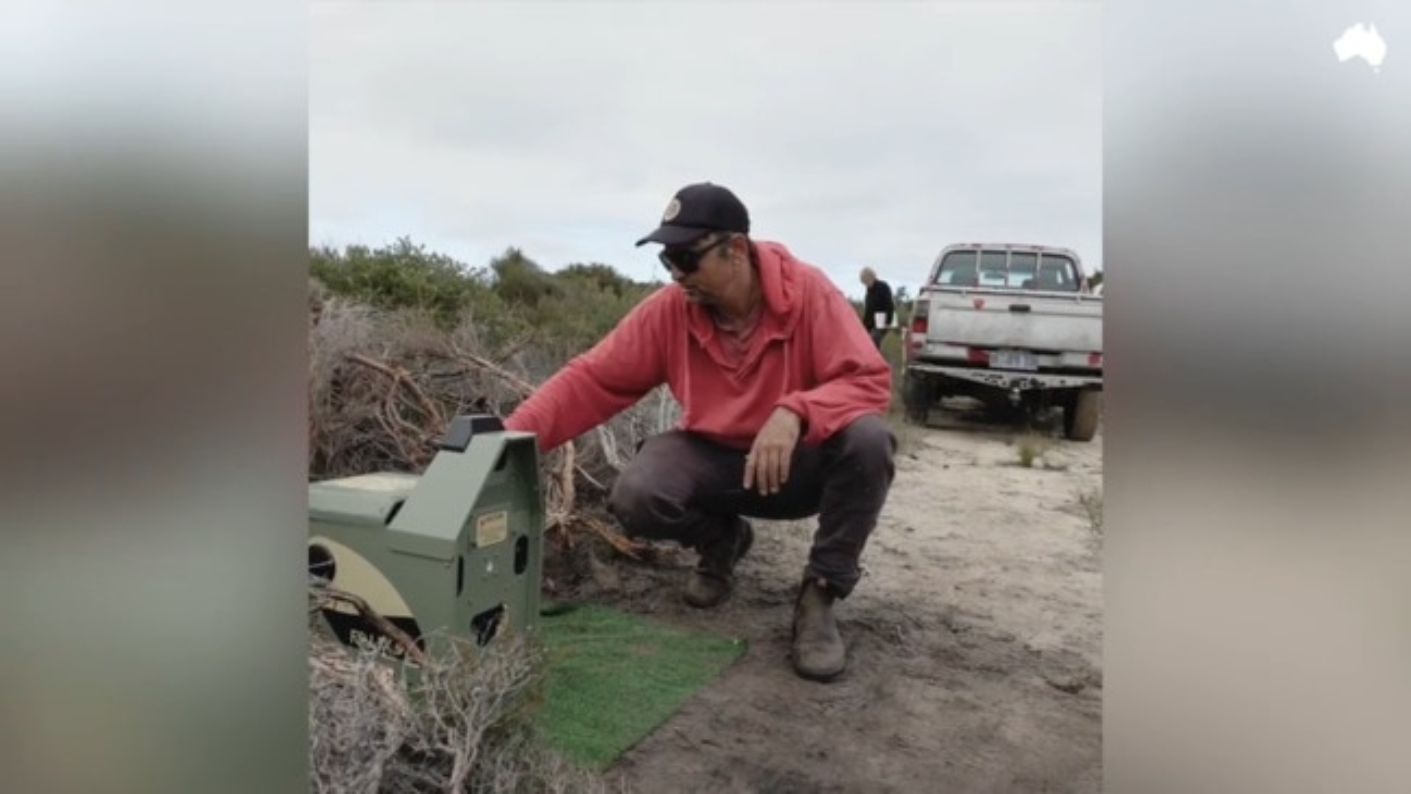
Measured from the camera, the brown boot seen at (816, 634) is 3.0 m away.
The black baseball cap seen at (698, 216) is at a depth of 3.0 m.
The dark trousers seen at (718, 494) sits 3.4 m from the camera.
